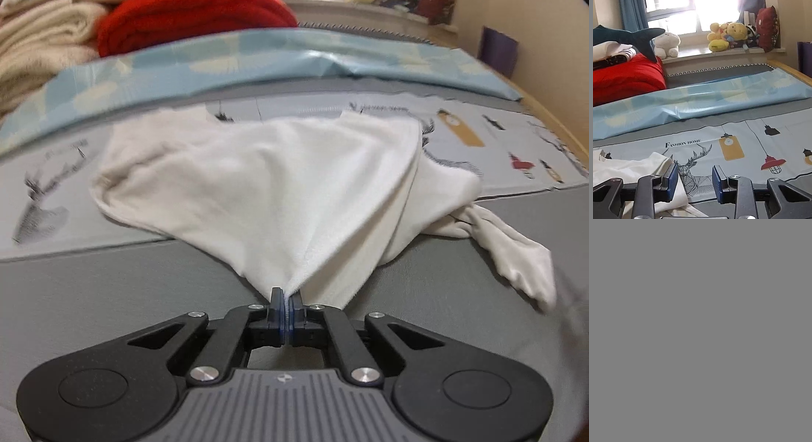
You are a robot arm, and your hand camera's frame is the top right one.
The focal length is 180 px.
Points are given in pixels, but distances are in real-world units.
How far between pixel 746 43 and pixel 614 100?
1132 millimetres

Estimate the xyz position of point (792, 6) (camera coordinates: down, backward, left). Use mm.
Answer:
(-888, -1173, -758)

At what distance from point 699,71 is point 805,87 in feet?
2.67

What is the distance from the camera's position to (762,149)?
20.58 inches

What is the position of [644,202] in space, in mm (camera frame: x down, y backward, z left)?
(39, -64, 24)

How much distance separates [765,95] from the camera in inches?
32.70

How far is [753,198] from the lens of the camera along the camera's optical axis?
0.227ft

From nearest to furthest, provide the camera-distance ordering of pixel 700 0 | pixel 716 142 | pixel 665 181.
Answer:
pixel 665 181
pixel 716 142
pixel 700 0

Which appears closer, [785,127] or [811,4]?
[785,127]

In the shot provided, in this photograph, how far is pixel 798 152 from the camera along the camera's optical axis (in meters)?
0.48

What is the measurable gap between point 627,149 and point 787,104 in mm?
717

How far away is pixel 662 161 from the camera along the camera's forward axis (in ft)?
1.70

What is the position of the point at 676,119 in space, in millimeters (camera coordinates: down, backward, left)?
(43, -749, 110)

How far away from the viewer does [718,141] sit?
1.953 ft

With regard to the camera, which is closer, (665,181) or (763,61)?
(665,181)

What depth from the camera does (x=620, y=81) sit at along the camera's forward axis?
83.5cm

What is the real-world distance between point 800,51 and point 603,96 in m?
1.35

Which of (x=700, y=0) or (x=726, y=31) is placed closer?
(x=726, y=31)

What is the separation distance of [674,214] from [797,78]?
3.250 ft

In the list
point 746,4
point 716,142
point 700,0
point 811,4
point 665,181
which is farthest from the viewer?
point 700,0

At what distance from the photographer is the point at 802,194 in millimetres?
66

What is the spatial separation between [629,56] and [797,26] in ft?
4.38

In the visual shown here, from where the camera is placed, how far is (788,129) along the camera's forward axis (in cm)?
59.1
